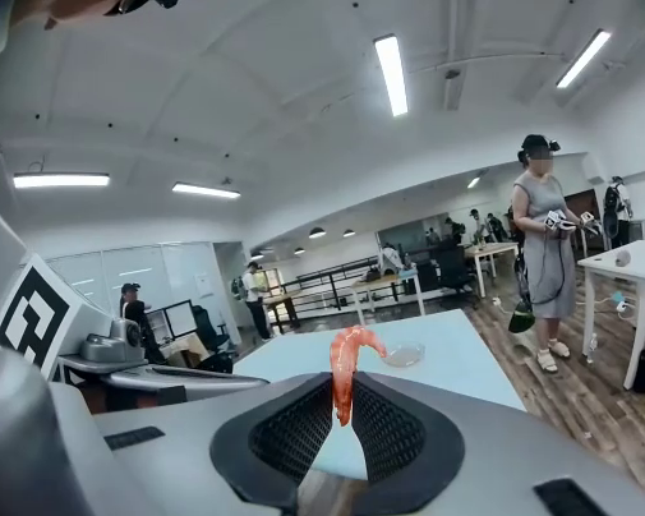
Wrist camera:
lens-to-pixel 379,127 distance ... 3.2 m.
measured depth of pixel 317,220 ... 4.1 m.
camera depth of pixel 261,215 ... 4.5 m.
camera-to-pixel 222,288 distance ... 3.8 m.
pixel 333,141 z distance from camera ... 3.5 m.
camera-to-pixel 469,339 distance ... 0.5 m.
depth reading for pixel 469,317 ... 1.9 m.
